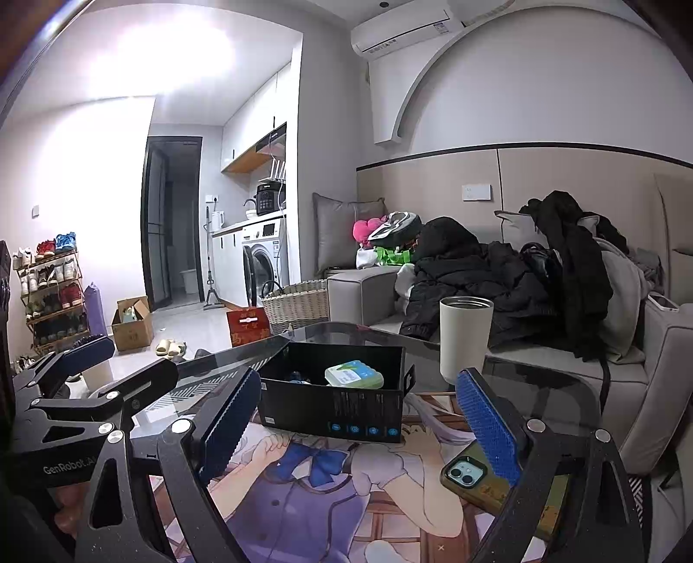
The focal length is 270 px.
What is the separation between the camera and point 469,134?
122.4 centimetres

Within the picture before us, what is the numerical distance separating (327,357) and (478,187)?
4.329 feet

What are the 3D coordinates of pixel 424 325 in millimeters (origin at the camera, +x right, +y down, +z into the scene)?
(201, 74, 797)

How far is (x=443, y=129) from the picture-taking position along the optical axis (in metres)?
1.325

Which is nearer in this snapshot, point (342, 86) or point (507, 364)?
point (507, 364)

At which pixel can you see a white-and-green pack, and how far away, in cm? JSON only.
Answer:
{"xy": [353, 375], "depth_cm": 30.3}

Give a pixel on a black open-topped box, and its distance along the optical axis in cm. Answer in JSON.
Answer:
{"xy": [338, 407], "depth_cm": 26.7}

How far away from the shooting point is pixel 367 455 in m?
0.250

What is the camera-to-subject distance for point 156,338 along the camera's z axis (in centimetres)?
174.9

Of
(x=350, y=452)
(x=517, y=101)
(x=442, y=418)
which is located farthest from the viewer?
(x=517, y=101)

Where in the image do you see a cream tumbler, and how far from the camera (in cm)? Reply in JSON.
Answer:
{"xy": [466, 338], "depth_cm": 35.4}

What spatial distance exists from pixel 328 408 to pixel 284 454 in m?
0.075

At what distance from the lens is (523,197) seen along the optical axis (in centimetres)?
109.7

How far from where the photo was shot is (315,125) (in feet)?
4.777

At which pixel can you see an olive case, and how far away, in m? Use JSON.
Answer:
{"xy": [477, 477], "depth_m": 0.190}

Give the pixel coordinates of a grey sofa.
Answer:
[667,347]

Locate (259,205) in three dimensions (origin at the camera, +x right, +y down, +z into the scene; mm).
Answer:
(-771, -732, 1863)

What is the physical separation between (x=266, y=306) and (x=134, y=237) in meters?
1.682

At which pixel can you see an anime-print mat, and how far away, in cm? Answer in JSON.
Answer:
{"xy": [325, 490], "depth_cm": 20.2}

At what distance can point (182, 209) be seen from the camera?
270.1 centimetres

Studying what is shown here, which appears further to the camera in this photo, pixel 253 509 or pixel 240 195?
pixel 240 195

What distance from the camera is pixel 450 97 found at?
122.6cm

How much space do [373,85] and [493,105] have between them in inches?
35.66
